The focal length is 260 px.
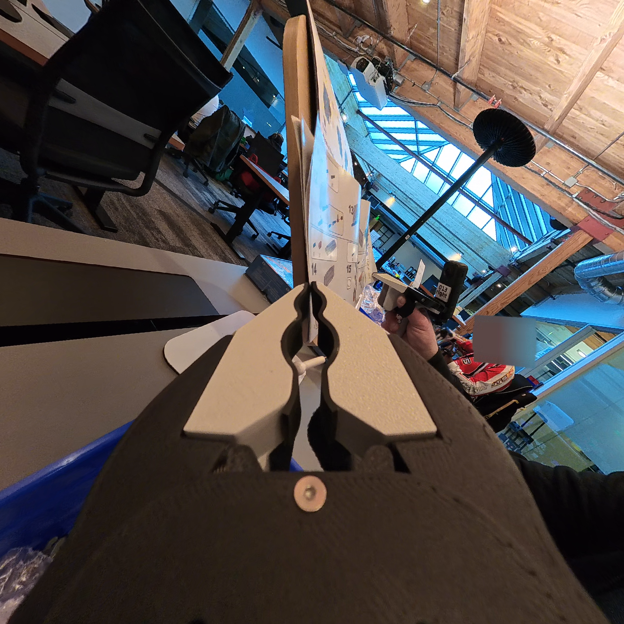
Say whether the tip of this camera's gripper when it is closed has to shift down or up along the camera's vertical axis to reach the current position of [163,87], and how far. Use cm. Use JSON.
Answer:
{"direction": "up", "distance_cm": 75.3}

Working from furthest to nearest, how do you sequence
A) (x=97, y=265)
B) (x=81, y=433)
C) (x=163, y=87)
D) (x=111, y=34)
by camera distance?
(x=163, y=87), (x=111, y=34), (x=97, y=265), (x=81, y=433)

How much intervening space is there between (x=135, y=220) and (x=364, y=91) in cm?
426.3

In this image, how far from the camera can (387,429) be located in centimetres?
6.4

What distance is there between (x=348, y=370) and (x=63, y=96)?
47.06 inches

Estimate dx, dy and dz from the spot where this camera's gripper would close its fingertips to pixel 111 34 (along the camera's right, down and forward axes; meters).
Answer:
(-0.524, -0.708, 0.532)

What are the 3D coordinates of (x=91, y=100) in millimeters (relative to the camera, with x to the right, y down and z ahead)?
(-690, -662, 819)

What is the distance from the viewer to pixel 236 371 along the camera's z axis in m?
0.080

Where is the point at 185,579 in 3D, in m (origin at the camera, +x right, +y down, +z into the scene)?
(-0.019, 0.041, 0.040)

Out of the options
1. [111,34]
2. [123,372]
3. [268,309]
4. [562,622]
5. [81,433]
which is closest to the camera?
[562,622]

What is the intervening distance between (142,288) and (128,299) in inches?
1.37

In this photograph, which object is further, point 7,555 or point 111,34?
point 111,34

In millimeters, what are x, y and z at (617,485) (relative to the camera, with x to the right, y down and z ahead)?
(444, 252, 380)

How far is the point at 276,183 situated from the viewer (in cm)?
285.6

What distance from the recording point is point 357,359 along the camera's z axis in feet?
0.277

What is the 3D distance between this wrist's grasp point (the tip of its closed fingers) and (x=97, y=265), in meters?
0.334

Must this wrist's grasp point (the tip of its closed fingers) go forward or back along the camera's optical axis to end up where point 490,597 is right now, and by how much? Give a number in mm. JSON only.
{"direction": "back", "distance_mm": 114}

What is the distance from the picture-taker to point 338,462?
0.352m

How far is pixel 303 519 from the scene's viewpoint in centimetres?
4.6

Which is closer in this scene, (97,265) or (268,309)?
(268,309)

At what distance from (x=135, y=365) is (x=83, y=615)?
0.919 ft

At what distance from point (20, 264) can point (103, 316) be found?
3.48 inches

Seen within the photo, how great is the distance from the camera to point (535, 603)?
3.8cm

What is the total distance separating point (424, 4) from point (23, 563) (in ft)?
17.452

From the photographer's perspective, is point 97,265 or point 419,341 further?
point 419,341

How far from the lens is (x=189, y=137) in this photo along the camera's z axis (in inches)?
124.96

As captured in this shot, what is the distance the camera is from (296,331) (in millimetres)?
102
